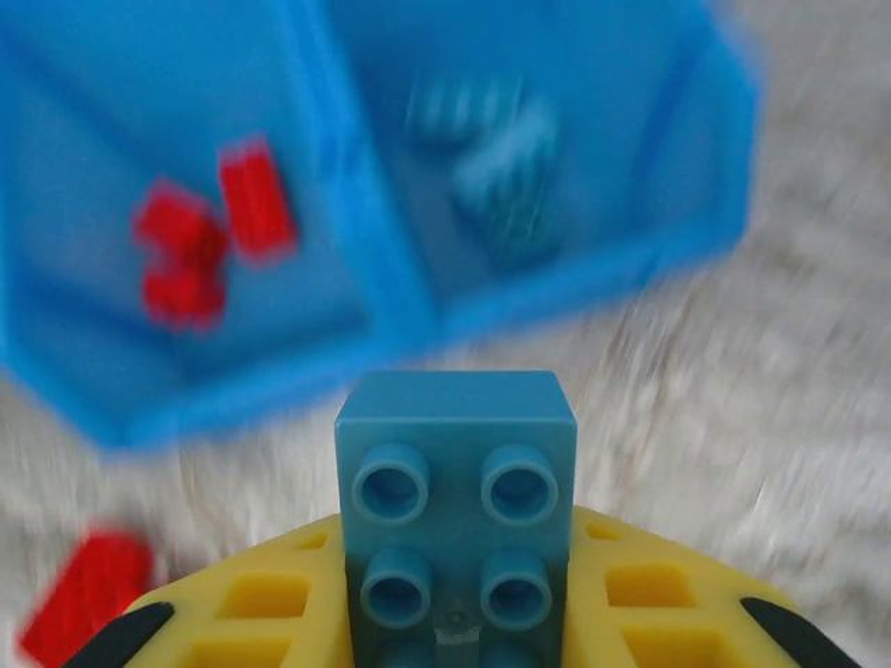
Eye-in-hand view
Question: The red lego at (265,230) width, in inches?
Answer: 1.3 in

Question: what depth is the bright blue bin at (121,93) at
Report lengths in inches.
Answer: 12.9 in

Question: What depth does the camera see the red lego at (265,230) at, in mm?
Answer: 305 mm

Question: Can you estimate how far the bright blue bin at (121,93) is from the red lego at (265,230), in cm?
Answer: 13.3 cm

